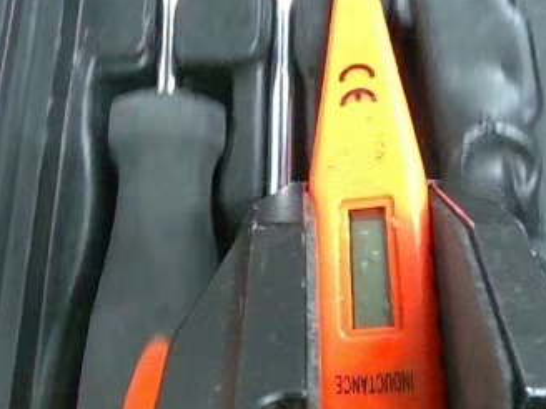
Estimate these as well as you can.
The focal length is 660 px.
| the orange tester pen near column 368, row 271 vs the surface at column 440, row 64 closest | The orange tester pen near column 368, row 271 |
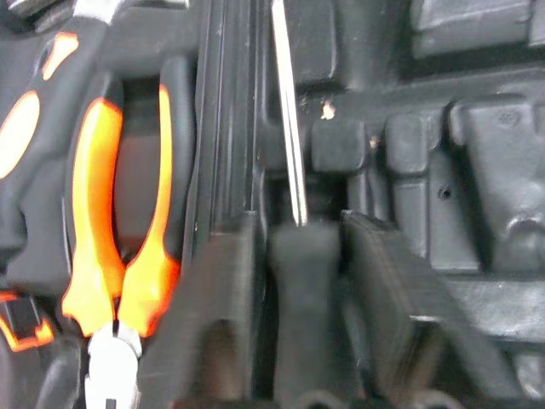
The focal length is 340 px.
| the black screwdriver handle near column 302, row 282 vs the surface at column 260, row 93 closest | The black screwdriver handle near column 302, row 282 |
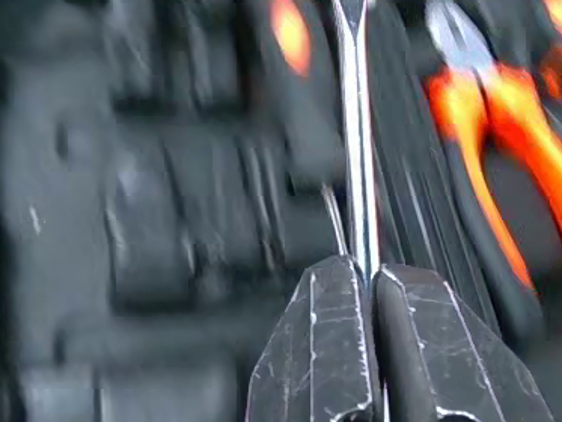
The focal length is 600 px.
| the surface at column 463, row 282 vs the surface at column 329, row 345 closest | The surface at column 329, row 345 |
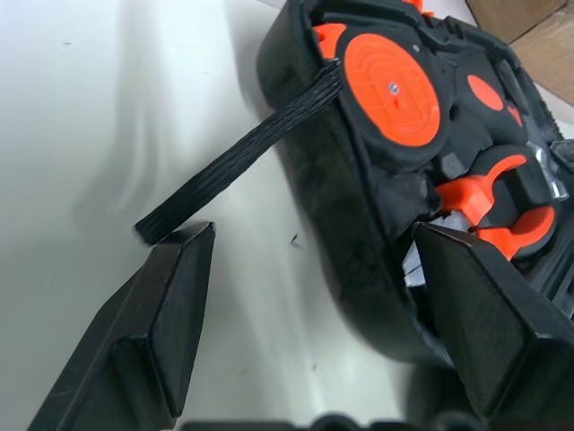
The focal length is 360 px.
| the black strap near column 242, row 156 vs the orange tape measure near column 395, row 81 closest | The black strap |
